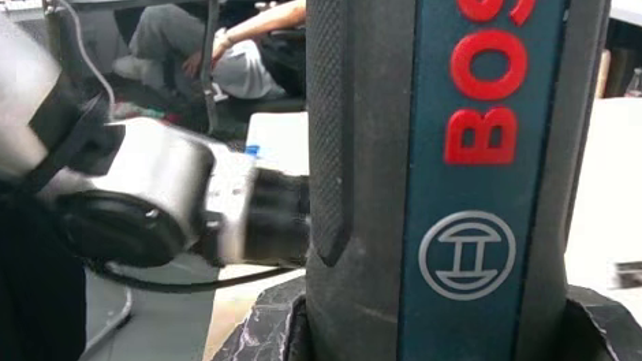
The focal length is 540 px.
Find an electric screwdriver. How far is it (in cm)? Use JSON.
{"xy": [456, 22], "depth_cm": 5.6}
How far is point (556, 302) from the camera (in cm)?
7.3
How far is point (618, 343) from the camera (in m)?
0.07
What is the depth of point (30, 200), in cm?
26.2
